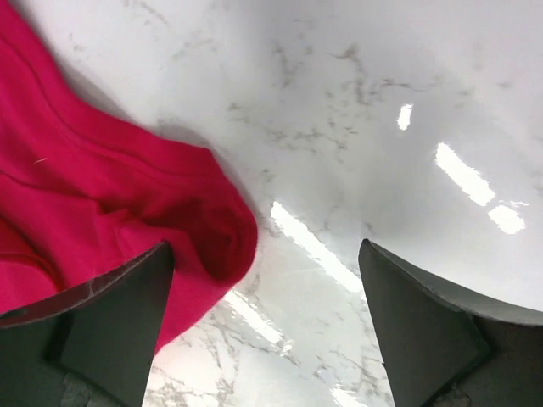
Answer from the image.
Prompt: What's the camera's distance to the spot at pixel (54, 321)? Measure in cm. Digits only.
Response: 6.8

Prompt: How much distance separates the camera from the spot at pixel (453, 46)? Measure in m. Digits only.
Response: 0.123

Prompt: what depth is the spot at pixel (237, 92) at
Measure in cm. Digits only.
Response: 14.9

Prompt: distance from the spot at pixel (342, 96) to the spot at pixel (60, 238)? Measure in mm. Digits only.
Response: 176

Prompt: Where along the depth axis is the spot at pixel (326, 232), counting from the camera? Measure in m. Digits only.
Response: 0.163

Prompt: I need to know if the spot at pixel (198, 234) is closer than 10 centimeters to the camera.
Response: no

